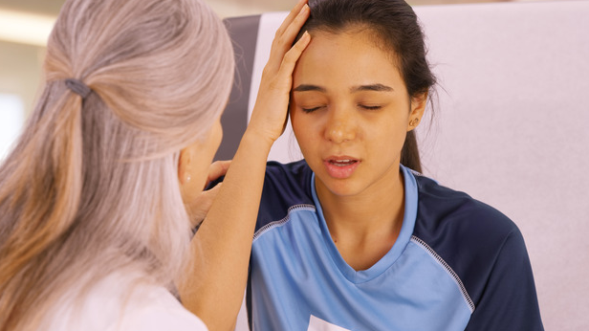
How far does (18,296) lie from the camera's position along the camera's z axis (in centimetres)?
55

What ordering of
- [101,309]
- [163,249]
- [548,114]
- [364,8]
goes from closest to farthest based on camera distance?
[101,309] → [163,249] → [364,8] → [548,114]

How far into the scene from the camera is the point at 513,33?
1.32 m

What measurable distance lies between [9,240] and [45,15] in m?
2.38

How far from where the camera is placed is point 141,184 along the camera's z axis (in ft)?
2.02

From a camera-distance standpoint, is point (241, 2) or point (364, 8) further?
point (241, 2)

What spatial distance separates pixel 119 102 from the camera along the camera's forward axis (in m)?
0.60

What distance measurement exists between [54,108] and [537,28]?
101 cm

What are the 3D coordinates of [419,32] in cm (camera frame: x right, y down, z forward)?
(18, -19, 97)

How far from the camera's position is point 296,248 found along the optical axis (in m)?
0.99

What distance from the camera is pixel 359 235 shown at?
1005mm

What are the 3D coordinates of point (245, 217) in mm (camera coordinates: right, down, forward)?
(-64, 68, 851)

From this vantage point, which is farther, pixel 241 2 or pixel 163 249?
pixel 241 2

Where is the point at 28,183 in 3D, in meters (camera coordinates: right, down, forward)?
(-0.24, 0.02, 0.60)

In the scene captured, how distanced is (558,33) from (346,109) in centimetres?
62

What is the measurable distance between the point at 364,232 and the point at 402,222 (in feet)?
0.19

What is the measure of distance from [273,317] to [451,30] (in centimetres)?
74

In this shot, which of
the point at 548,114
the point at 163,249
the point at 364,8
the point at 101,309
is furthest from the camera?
the point at 548,114

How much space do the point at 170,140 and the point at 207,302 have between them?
0.27 m

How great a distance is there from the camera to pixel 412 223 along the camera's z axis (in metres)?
0.95

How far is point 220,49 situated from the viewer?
2.25 feet

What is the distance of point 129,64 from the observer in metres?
0.60

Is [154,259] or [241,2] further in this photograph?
[241,2]
